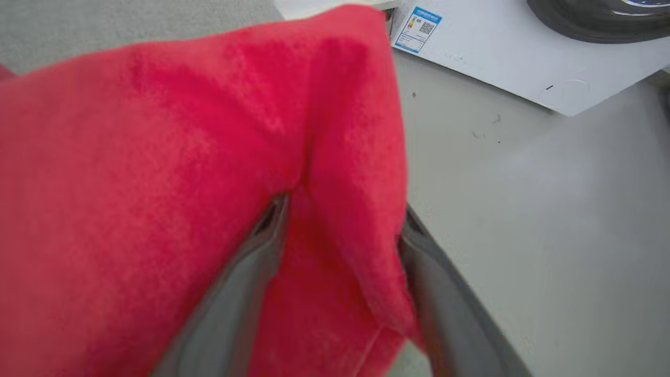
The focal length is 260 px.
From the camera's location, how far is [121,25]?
0.13 meters

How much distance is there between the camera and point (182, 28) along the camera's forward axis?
0.14 metres

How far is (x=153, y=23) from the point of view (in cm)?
13.9
